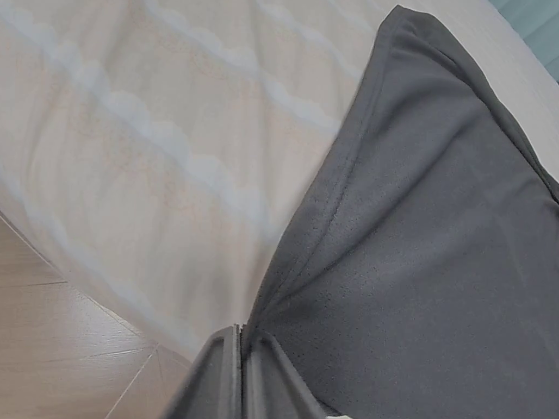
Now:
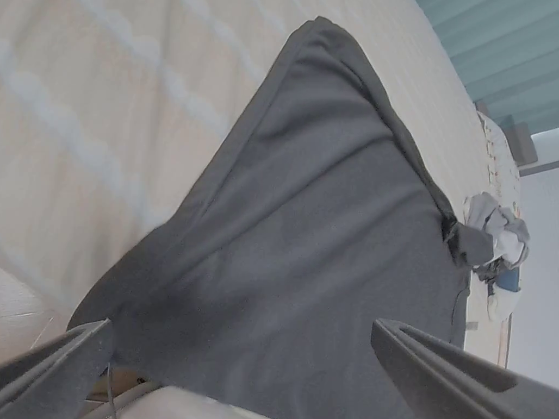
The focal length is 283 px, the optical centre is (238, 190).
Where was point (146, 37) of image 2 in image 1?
[238, 48]
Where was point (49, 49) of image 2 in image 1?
[142, 67]
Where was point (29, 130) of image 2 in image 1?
[131, 148]
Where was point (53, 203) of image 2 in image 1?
[164, 225]
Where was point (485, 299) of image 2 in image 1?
out of view
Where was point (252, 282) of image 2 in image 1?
[392, 300]
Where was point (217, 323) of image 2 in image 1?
[357, 351]
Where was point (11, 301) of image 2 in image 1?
[110, 339]
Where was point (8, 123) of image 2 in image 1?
[108, 143]
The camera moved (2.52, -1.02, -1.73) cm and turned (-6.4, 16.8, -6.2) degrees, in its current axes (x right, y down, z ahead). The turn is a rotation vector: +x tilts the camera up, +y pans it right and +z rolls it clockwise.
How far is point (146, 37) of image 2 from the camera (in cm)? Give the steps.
In image 1: (238, 48)
Lens distortion: too large to triangulate
Depth ~ 17.8 cm
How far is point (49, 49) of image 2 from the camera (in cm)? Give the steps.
In image 1: (142, 67)
Lens distortion: too large to triangulate
Depth ~ 13.9 cm
